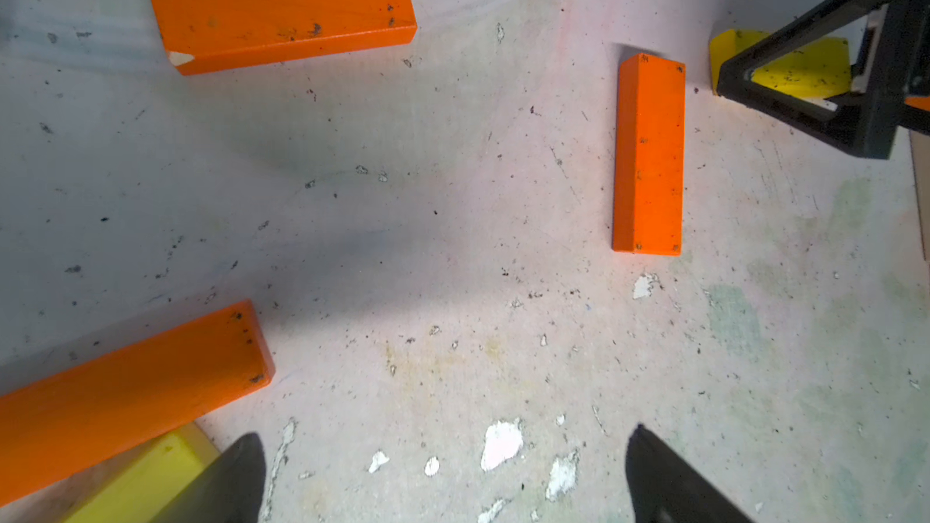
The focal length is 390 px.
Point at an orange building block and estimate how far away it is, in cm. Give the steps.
Pixel: (32, 437)
Edge pixels: (81, 364), (118, 453)
Span in pixels = √((118 − 81)² + (453 − 364)²) = 96 px
Physical span ≈ 2.9 cm
Depth = focal length × physical span ÷ span in pixels = 390 × 2.9 ÷ 96 = 11.8 cm
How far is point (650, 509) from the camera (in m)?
0.080
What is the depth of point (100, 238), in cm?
13.3
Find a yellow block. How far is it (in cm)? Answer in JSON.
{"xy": [812, 73], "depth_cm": 19.7}
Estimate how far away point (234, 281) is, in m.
0.144
